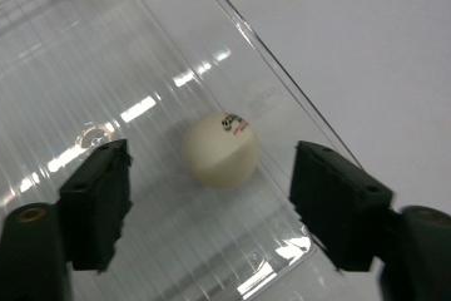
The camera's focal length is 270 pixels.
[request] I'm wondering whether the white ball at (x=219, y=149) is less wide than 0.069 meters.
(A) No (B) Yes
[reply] (B)
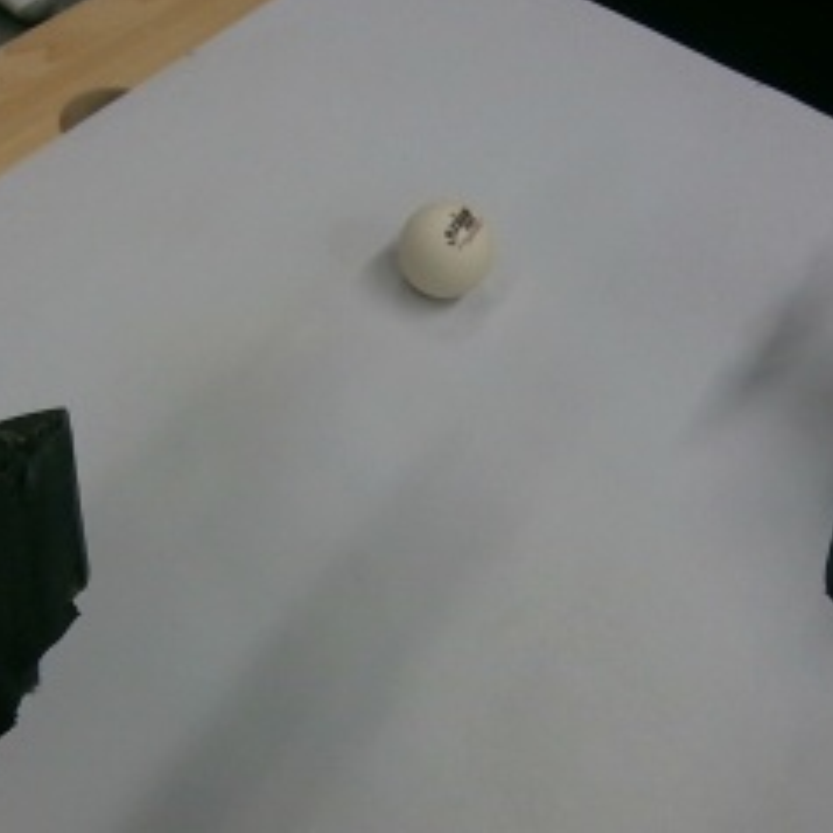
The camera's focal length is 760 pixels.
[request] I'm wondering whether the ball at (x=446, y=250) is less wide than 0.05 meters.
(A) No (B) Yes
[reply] (B)
